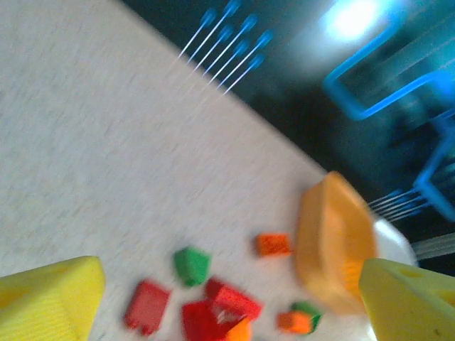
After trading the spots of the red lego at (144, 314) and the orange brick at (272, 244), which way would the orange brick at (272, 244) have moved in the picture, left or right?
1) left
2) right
1
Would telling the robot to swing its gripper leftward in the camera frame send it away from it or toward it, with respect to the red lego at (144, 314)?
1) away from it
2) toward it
2
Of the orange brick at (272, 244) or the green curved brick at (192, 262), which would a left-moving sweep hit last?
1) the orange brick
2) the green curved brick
2
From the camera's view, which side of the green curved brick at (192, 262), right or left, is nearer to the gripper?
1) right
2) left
1
